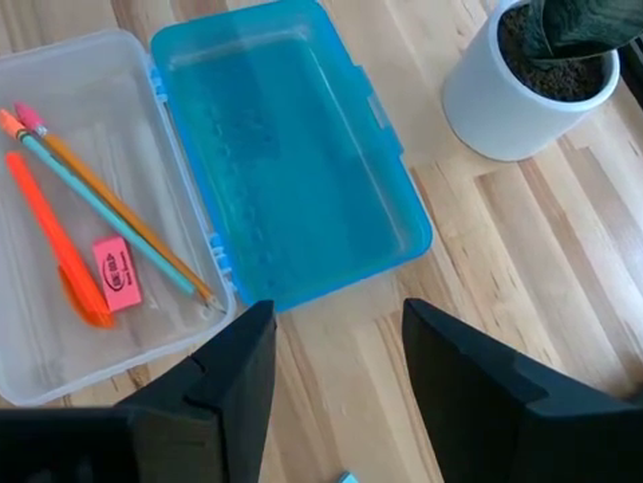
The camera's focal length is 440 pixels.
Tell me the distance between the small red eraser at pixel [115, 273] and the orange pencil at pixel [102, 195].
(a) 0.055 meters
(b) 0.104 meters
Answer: a
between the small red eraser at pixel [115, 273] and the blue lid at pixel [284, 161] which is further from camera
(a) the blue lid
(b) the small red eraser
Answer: a
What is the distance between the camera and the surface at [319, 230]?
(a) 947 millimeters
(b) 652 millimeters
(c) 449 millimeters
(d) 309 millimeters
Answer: d
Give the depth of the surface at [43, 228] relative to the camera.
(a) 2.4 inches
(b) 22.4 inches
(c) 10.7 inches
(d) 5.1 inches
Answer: c
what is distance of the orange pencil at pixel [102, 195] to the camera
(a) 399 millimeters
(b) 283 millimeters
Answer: b
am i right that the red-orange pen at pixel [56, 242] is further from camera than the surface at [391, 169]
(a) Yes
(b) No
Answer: b
